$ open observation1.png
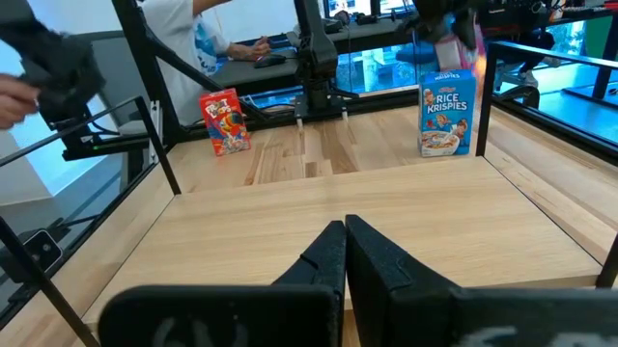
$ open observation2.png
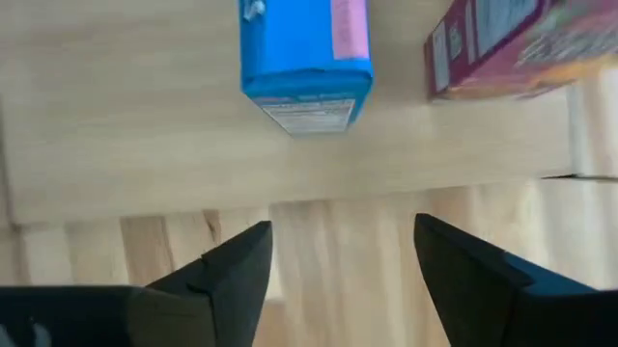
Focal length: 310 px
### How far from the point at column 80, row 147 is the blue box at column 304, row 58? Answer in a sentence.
My estimate is 21.2cm.

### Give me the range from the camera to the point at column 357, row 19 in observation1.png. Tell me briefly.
Looks like 118.7cm.

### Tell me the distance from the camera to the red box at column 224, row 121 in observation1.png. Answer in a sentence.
I'd say 62.4cm.

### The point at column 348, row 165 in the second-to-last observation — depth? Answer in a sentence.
That's 52.5cm.

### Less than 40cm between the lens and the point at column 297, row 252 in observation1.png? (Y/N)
Y

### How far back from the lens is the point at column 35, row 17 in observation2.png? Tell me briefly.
Roughly 22.6cm.

